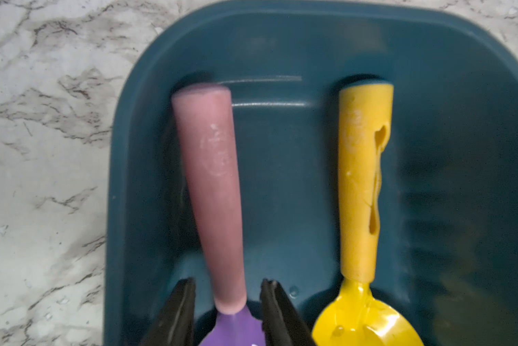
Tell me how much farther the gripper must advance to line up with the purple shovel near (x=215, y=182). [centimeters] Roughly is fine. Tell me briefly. Close to 2 centimetres.
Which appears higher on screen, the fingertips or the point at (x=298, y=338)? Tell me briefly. The fingertips are higher in the photo.
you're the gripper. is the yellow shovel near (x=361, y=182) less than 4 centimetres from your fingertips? no
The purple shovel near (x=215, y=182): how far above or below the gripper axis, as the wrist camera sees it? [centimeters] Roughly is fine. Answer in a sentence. The purple shovel near (x=215, y=182) is 4 centimetres up.
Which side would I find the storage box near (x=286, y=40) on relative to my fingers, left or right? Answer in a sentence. I'm going with right.
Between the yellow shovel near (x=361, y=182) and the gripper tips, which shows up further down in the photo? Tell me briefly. The gripper tips are further down in the photo.
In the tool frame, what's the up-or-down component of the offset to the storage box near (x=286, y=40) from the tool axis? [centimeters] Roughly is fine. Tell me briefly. 9 centimetres up in the tool frame.
